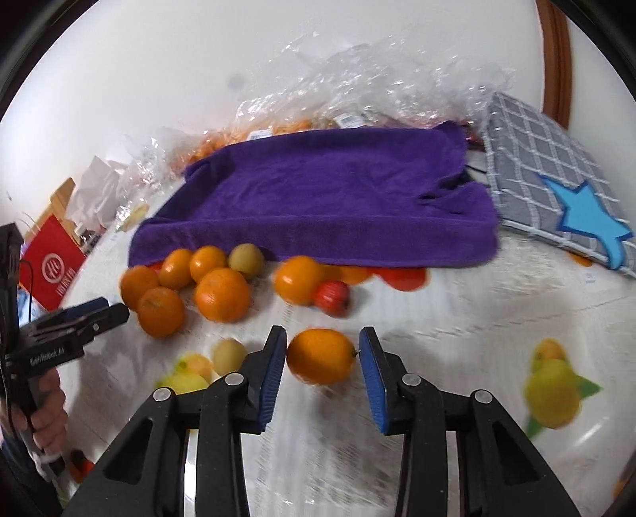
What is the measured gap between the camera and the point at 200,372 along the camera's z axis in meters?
0.140

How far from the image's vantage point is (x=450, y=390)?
0.110 metres

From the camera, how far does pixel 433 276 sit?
164 millimetres

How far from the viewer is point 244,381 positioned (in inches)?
2.89

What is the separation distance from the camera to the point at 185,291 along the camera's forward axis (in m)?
0.193

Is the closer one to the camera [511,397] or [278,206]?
[511,397]

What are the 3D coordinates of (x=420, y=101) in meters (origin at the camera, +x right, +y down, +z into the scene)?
(0.149, -0.255, 0.283)

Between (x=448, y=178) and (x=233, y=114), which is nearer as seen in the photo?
(x=448, y=178)

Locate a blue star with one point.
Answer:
(586, 209)

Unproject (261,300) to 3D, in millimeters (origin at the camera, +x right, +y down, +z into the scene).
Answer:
(-45, 22, 175)

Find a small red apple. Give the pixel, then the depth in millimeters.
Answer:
(332, 298), 145 millimeters

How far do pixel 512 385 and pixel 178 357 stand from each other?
0.734 feet

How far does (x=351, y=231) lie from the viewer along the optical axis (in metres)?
0.164

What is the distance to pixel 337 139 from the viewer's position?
0.299 m

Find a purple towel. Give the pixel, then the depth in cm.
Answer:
(326,199), 23.7 cm

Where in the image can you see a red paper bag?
(52, 267)

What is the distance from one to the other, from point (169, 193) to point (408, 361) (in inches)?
16.93

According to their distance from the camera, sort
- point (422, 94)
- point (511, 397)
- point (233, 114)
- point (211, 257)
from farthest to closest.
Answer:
point (233, 114)
point (422, 94)
point (211, 257)
point (511, 397)

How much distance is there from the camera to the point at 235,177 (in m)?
0.314

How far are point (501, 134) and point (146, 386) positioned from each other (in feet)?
1.490

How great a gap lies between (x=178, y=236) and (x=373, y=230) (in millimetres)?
176
